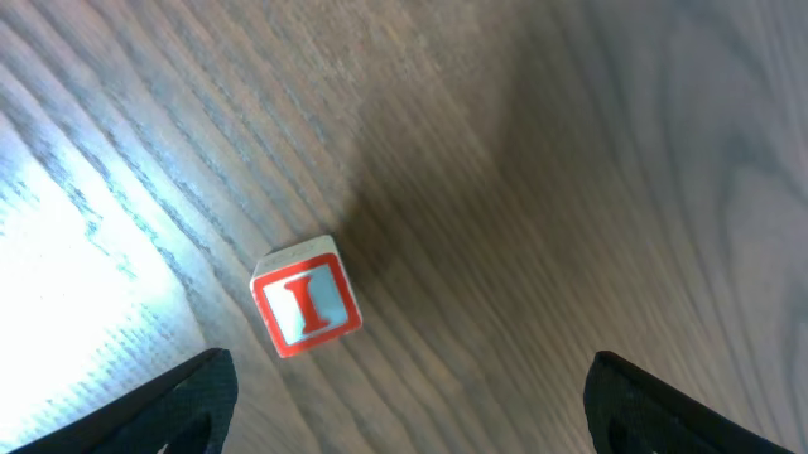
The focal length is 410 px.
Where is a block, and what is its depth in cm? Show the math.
Position in the image: (304, 298)
Endpoints: (260, 312), (348, 279)
Size in the image = sqrt((348 - 260)^2 + (312 - 279)^2) = 94 px
Real size ≈ 3.0 cm
Depth = focal length * real size / size in the image = 410 * 3.0 / 94 = 13.1 cm
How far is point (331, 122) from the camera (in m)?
0.157
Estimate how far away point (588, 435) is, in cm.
21.7
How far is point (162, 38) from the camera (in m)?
0.139
